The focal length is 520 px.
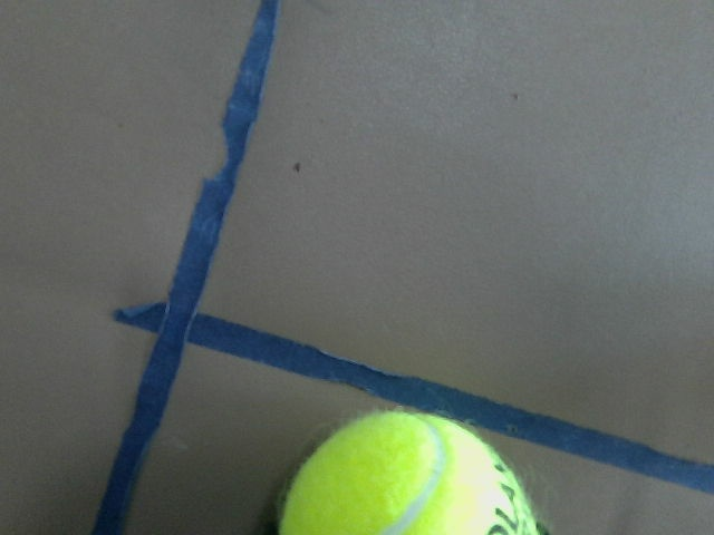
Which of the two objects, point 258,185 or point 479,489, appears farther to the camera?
point 258,185

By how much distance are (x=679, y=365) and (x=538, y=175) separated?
3.25 inches

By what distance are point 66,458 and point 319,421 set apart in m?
0.081

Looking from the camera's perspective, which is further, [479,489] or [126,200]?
[126,200]

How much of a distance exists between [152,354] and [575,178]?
5.92 inches

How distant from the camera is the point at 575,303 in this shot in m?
0.175

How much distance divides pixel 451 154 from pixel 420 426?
0.087 meters

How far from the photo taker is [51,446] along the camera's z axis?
16.3 centimetres

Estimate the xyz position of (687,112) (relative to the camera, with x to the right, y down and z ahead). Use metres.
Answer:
(0.113, -0.053, 0.176)

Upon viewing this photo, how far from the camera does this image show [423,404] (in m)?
0.171

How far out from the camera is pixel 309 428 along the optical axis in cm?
16.9

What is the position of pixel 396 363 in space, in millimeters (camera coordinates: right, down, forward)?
(13, 32, 171)

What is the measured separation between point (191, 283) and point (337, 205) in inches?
2.09

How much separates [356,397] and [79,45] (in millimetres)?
142

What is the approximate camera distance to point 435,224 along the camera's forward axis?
6.70 inches

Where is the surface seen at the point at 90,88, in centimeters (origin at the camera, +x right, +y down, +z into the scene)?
(-8.4, -5.5, 16.1)

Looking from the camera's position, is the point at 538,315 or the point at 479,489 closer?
the point at 479,489

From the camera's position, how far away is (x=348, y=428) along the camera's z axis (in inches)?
5.74

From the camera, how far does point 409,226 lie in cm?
17.0

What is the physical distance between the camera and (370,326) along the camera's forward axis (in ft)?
0.557

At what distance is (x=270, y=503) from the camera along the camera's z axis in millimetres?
169
